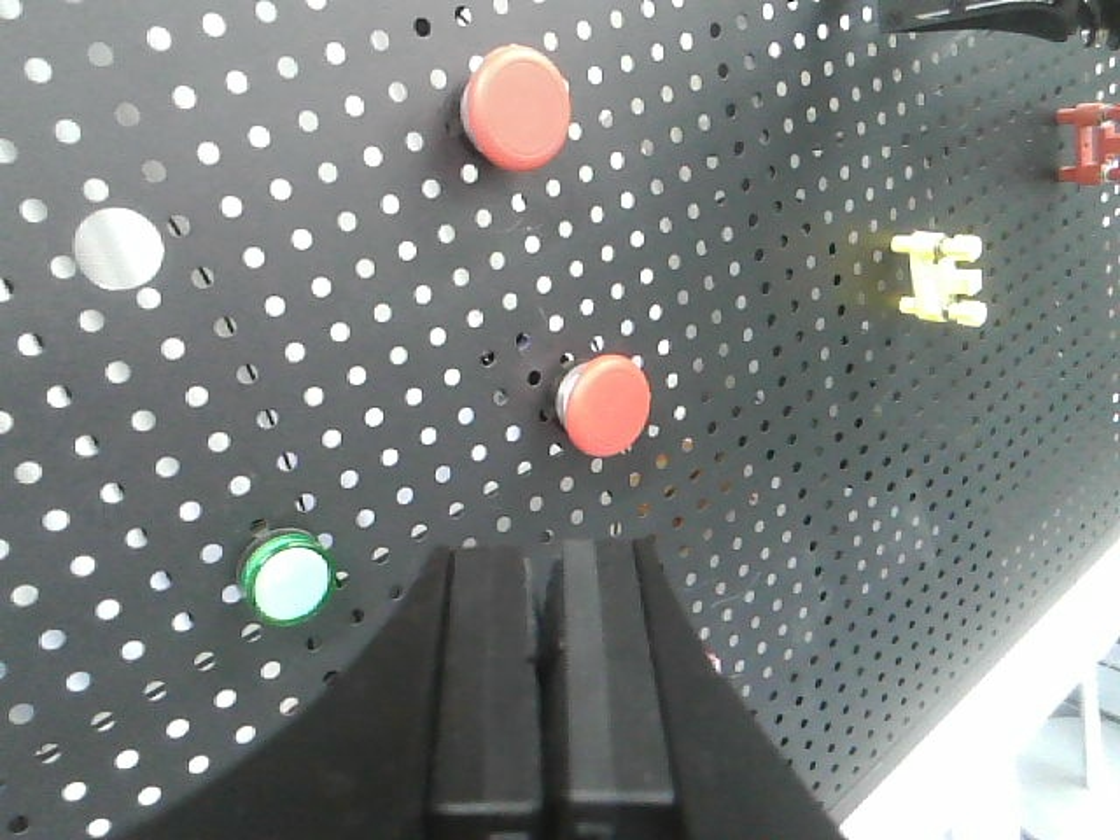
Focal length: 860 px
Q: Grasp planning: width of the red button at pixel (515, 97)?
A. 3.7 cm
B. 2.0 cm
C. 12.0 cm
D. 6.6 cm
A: A.
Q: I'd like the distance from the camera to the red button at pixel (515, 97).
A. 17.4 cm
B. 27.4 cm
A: B.
